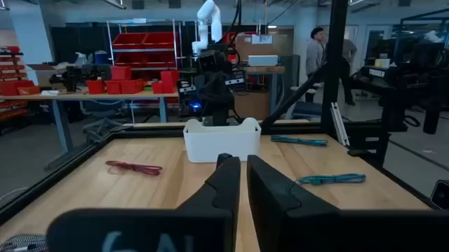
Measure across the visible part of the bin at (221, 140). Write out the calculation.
Physical span ≈ 18.4 cm
Opposite edges: (185, 141), (260, 139)
Apparent span = √((260 − 185)² + (141 − 139)²) = 75 px
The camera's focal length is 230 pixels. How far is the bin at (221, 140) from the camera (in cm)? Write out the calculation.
Depth = focal length × physical span ÷ apparent span = 230 × 18.4 ÷ 75 = 56.4 cm
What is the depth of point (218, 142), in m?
0.55
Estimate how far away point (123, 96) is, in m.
2.26
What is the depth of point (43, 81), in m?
2.72
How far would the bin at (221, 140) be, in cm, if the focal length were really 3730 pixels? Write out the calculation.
Depth = focal length × physical span ÷ apparent span = 3730 × 18.4 ÷ 75 = 915.1 cm
